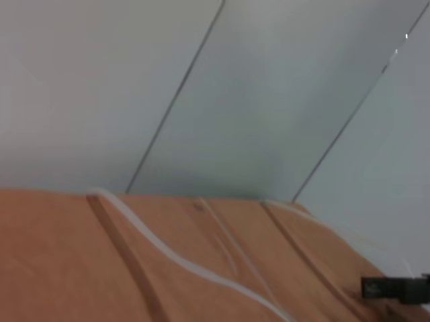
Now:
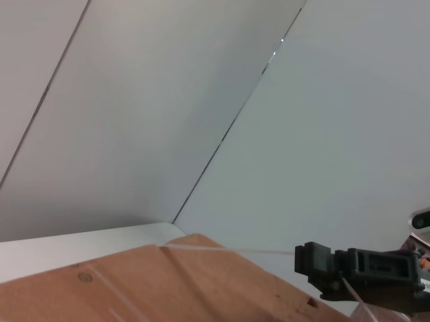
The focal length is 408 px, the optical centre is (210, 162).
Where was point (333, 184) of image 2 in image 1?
out of view
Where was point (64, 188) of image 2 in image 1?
[198, 160]
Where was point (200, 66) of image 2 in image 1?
[331, 43]
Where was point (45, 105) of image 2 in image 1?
[188, 81]
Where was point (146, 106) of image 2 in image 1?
[275, 84]
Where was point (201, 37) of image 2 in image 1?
[334, 13]
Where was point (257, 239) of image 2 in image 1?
[383, 224]
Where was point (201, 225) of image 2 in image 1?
[321, 207]
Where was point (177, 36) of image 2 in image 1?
[310, 13]
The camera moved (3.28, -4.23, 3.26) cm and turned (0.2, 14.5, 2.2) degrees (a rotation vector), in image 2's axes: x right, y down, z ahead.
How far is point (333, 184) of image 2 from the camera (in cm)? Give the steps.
Match in image 1: out of view, so can't triangulate
Estimated depth ≈ 73.6 cm
